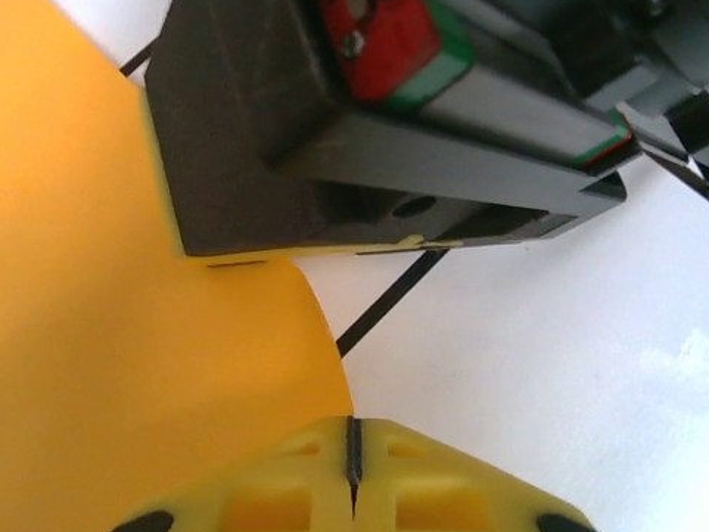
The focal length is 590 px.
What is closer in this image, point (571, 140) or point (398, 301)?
point (571, 140)

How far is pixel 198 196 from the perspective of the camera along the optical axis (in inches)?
3.63

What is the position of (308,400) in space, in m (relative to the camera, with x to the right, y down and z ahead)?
(-0.011, 0.031, 0.136)

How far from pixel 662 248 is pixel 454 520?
0.306ft

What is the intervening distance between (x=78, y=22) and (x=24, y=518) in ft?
0.444

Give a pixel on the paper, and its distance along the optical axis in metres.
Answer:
(56, 249), 0.152 metres

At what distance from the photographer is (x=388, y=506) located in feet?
0.222

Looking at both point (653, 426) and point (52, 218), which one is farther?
point (52, 218)

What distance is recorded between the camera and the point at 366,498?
68mm

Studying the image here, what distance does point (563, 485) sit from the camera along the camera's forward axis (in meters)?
0.127

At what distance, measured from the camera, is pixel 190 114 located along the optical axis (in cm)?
9.2

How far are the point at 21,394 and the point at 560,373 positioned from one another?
12.9 centimetres

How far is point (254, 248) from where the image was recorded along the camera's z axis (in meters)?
0.085

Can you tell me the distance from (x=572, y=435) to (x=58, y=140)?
15.2 cm

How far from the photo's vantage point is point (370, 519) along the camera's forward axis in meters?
0.064

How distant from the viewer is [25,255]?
15.2 centimetres

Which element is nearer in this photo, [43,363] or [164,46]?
[164,46]

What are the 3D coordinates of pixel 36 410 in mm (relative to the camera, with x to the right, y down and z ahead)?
(-78, 35, 142)
